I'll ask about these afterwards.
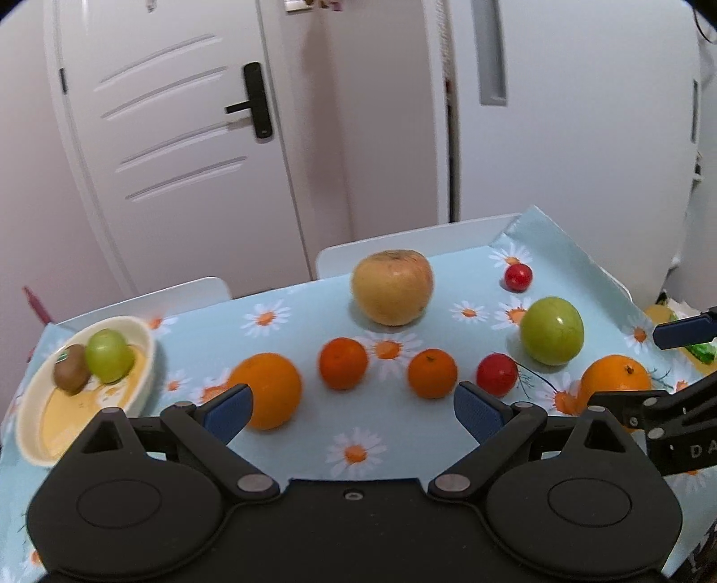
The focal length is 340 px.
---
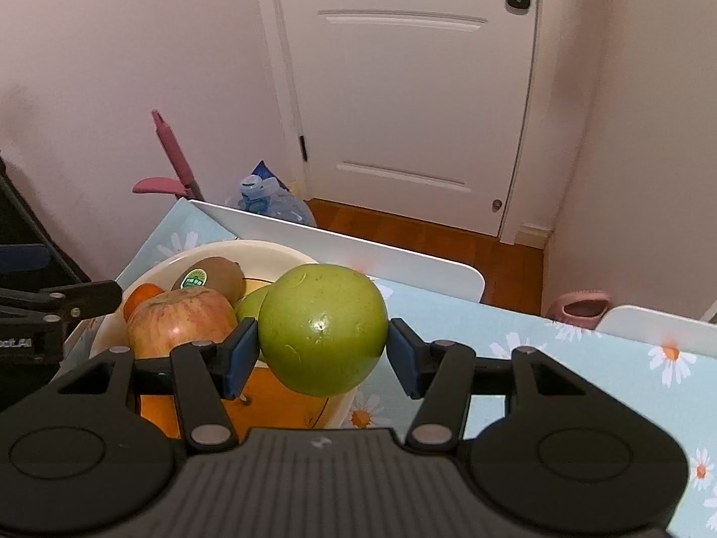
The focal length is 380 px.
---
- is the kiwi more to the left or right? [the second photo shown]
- Left
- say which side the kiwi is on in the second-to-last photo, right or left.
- Left
